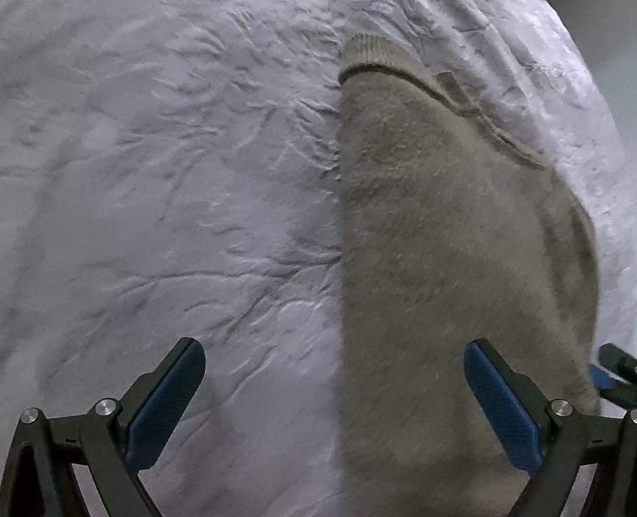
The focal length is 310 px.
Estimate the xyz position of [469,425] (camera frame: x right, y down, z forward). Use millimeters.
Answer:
(78, 88, 133)

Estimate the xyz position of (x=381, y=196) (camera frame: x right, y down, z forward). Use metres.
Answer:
(0.029, -0.028, 0.139)

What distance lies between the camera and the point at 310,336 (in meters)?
0.146

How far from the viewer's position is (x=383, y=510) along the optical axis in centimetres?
13.1

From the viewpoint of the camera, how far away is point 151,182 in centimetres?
12.4

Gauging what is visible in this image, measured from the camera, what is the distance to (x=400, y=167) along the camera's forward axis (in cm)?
14.0

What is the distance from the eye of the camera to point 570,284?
182mm

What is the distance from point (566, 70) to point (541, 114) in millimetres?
167

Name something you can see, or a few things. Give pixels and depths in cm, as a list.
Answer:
- fuzzy taupe sweater (442, 258): 14.1 cm
- embossed lavender bedspread (152, 187): 12.4 cm

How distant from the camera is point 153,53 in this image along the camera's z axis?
120 millimetres

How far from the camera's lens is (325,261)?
0.153 meters

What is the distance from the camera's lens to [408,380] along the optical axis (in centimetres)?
13.5

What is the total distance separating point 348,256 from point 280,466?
0.110 m

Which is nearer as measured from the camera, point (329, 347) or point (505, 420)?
point (505, 420)

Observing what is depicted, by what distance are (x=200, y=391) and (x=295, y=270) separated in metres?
0.072

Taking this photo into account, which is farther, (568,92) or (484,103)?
(568,92)

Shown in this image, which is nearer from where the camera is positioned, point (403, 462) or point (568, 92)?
point (403, 462)

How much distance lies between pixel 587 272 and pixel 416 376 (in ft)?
0.606
